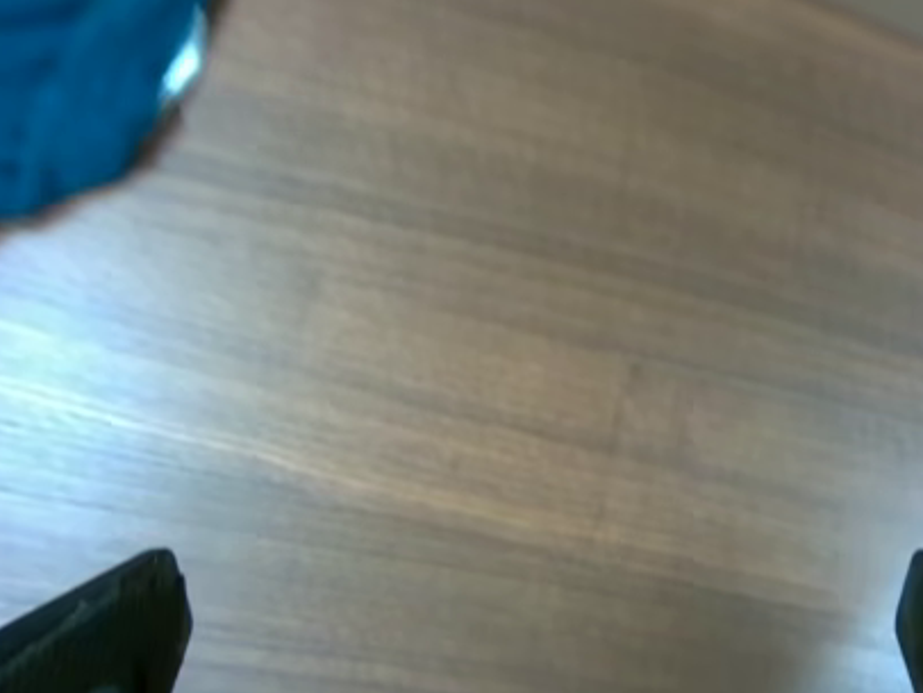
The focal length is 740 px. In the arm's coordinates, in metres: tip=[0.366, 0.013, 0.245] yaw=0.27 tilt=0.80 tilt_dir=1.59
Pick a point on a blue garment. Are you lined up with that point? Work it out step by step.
Blue garment: pixel (10, 17)
Where the gripper would land if lowered vertically: (404, 567)
Error right in the picture ≈ -0.189 m
Error up in the picture ≈ 0.227 m
Picture right, in the arm's axes = (cos(yaw), sin(yaw)) = (cos(0.27), sin(0.27)) = (0.964, 0.267)
Picture up, in the arm's axes = (-sin(yaw), cos(yaw)) = (-0.267, 0.964)
Move = error right × picture right + error up × picture up = -0.189 × (0.964, 0.267) + 0.227 × (-0.267, 0.964) = (-0.243, 0.168) m
New position = tip + move = (0.366, 0.013) + (-0.243, 0.168) = (0.123, 0.181) m
Length of the move = √((-0.243)² + 0.168²) = 0.295 m
Lined up (within 0.02 m)? 0.295 ≥ 0.02, so no
